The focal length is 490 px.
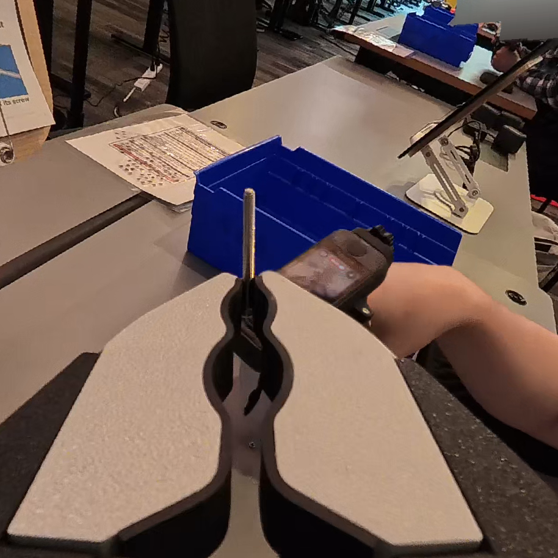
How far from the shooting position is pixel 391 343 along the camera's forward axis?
0.402 meters

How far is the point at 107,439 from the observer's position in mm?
75

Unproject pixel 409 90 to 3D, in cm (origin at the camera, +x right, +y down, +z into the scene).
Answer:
(46.1, -67.7, 186.2)

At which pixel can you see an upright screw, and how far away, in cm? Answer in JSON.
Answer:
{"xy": [249, 229], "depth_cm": 14.7}

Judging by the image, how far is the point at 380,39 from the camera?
1978 millimetres

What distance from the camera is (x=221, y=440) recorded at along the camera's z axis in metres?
0.076

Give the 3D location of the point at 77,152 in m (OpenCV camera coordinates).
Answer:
(-0.283, -0.173, 0.678)

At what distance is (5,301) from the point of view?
1.414ft

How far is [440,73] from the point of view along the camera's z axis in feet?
6.076

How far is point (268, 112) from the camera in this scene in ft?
3.860

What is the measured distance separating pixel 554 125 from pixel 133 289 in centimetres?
206.5

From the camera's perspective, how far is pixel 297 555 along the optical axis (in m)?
0.072

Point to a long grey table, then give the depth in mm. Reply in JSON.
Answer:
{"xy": [333, 102], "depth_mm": 1424}

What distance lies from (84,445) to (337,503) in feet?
0.129

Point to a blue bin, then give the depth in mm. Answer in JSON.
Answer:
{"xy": [320, 213], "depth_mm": 699}
